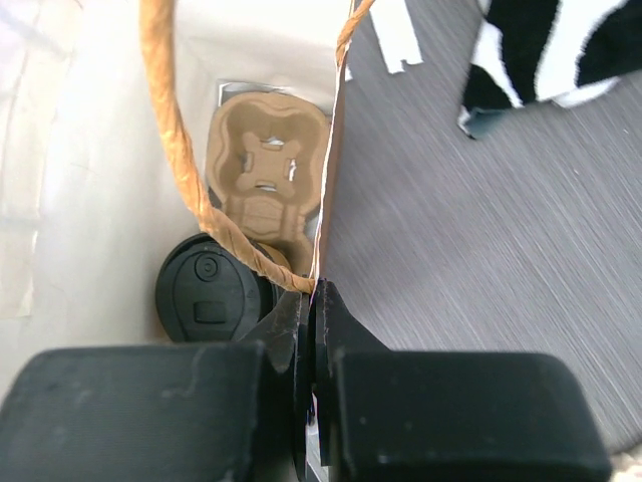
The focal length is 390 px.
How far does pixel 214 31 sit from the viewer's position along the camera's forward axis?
0.256m

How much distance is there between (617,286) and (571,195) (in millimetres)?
98

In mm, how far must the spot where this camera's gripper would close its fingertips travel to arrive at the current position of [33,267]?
130

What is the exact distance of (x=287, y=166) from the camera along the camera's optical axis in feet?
1.141

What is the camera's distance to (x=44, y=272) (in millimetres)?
180

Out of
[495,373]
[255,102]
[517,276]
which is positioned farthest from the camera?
[517,276]

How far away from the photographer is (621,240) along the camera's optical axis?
1.244 feet

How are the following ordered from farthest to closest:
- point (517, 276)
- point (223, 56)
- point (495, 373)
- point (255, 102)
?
point (517, 276) → point (255, 102) → point (223, 56) → point (495, 373)

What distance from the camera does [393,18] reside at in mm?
393

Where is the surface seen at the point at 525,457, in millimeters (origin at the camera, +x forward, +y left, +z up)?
(30, -15, -17)

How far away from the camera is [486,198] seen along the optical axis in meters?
0.384

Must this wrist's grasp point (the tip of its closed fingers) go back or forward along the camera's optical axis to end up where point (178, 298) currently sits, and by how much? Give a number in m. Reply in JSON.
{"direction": "forward", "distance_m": 0.100}

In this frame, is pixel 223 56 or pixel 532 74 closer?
pixel 223 56

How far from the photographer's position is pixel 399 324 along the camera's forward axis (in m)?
0.379

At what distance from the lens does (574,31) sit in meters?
0.319

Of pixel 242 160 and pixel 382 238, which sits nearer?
pixel 242 160

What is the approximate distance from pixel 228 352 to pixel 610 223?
1.484 ft

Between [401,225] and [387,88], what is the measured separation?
138 millimetres

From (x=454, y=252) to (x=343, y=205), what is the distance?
0.387ft

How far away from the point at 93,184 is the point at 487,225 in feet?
1.093

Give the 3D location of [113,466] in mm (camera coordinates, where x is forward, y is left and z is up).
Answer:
(29, 16, -17)

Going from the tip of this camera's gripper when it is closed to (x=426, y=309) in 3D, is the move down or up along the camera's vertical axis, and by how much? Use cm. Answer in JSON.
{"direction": "down", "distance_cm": 4.9}

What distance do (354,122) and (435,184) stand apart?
101 mm

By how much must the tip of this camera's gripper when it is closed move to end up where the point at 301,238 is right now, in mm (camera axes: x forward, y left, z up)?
(177, 15, 20)

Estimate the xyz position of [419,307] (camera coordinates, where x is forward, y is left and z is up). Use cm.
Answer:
(38.0, -9.4, -6.5)

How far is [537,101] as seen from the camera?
1.275 feet

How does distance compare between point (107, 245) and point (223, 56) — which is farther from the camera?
point (223, 56)
